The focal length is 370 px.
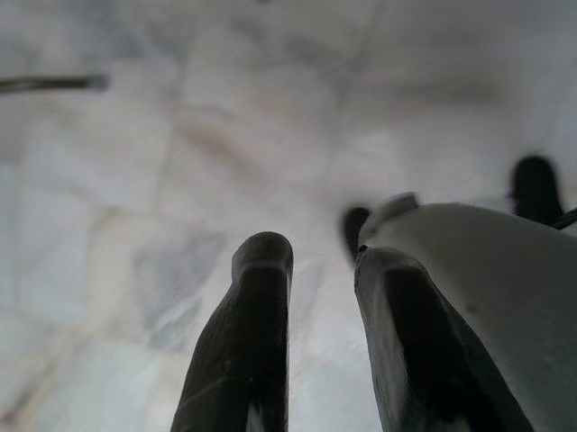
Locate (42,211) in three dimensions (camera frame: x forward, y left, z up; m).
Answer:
(0.740, 0.506, 0.006)

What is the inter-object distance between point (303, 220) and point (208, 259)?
182 millimetres

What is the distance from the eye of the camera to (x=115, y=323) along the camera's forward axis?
0.689 m

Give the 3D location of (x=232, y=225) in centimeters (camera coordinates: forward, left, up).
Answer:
(63.9, 10.4, -2.0)

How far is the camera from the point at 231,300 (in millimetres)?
69

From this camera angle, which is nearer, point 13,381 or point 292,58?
point 292,58

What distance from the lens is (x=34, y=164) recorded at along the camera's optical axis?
0.766 m

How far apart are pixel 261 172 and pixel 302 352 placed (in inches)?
12.74

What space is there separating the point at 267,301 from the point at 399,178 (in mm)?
578

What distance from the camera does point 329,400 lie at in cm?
65.0

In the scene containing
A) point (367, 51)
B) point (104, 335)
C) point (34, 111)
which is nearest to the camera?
point (367, 51)

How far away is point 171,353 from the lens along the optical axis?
0.676m

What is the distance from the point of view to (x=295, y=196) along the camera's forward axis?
62.5 centimetres

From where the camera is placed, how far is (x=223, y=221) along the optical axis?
0.640 metres

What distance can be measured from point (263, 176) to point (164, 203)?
186 mm

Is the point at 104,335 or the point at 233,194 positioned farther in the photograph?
the point at 104,335

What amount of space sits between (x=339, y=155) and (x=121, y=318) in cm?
50.2

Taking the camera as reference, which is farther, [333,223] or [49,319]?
[49,319]

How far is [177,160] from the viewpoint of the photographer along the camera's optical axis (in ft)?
2.105

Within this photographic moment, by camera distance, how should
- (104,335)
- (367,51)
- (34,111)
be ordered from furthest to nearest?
(34,111)
(104,335)
(367,51)

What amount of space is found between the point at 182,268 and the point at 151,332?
0.457 feet

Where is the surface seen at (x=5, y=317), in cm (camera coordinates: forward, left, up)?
(75.2, 59.0, -21.4)

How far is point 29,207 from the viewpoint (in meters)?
0.752
